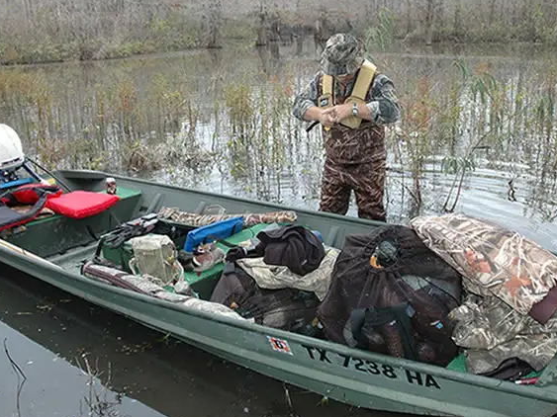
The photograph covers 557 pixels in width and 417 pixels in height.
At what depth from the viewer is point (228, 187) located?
717 centimetres

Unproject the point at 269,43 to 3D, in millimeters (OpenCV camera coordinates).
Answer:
(-492, -9159, 31464)

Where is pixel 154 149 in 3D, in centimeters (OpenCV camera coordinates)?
(-182, -87, 841)

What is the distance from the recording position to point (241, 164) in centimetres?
770

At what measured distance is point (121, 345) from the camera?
13.3ft

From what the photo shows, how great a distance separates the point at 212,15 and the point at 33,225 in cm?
2835

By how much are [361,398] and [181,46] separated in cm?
2953

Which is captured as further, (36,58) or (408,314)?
(36,58)

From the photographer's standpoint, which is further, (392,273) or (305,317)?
(305,317)

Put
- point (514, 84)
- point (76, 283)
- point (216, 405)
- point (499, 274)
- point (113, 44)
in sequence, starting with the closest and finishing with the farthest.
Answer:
point (499, 274) < point (216, 405) < point (76, 283) < point (514, 84) < point (113, 44)

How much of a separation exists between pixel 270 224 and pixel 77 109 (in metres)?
8.93

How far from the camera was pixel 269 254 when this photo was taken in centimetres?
335

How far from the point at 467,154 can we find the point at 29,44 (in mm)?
21545

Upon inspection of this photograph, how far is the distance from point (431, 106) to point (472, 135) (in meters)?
1.19

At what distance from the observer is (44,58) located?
2337cm

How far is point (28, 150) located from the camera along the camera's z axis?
29.7ft

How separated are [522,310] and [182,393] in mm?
2091

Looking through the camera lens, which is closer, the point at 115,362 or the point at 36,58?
the point at 115,362

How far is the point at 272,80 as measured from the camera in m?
9.07

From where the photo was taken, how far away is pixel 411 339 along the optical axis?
105 inches

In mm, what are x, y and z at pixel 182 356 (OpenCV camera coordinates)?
(-645, 994, 3867)

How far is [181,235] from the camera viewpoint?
4699mm

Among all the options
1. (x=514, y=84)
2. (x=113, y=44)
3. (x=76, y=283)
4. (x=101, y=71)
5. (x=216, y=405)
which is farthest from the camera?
(x=113, y=44)
